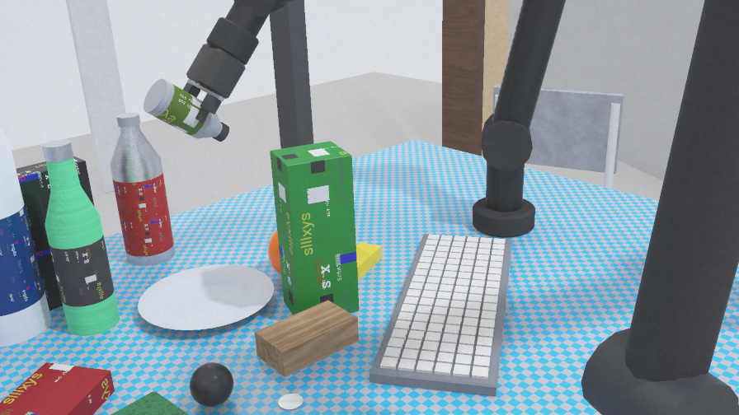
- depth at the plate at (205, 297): 35.7 inches
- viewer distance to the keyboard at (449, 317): 32.1 inches
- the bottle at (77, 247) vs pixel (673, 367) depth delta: 12.9 inches
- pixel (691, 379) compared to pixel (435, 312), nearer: pixel (691, 379)
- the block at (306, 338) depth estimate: 29.8 inches
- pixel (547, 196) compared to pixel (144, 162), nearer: pixel (144, 162)
